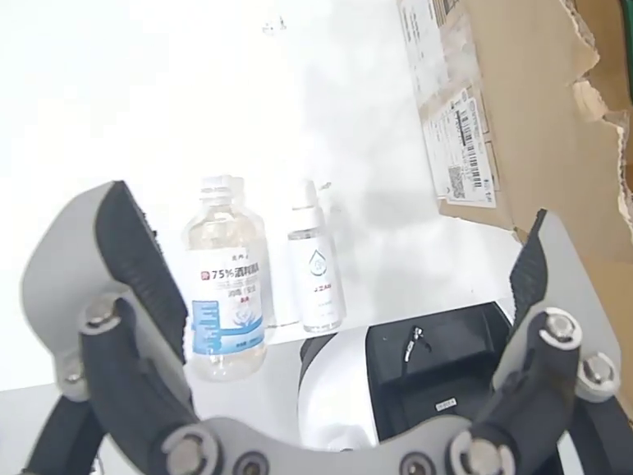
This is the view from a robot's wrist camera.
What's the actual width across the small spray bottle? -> 4 centimeters
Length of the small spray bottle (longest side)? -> 15 centimeters
